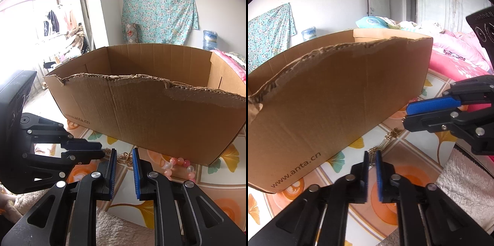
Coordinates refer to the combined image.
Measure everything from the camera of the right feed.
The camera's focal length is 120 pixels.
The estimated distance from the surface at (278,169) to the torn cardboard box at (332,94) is 9 cm.
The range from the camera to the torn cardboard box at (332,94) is 8 cm.
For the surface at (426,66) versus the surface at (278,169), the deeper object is the surface at (426,66).
